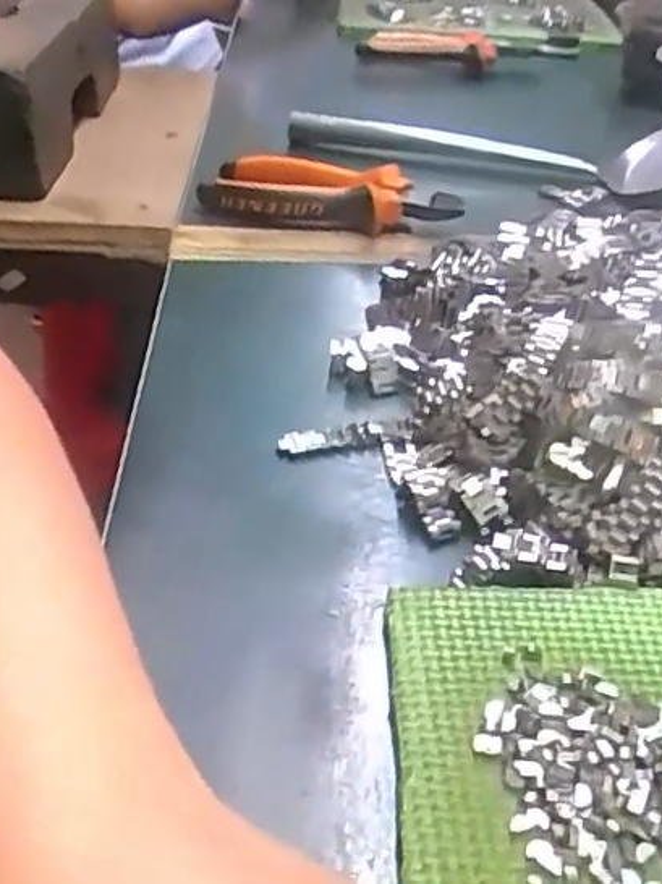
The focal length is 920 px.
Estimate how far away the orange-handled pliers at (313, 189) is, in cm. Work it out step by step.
Edge pixels: (197, 186), (464, 208)
Physical span across the line of sight ≈ 15.6 cm
Span in pixels = √((464 - 197)² + (208 - 186)²) = 268 px
Depth = focal length · physical span / span in pixels = 920 · 15.6 / 268 = 53.6 cm
